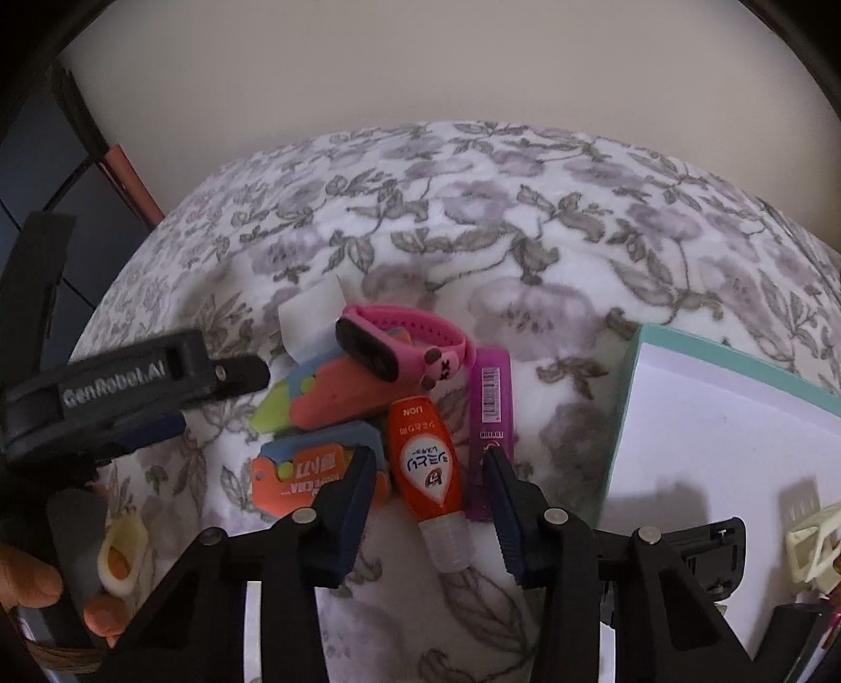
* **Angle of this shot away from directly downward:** 35 degrees
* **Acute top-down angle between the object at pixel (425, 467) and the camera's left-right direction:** 77 degrees
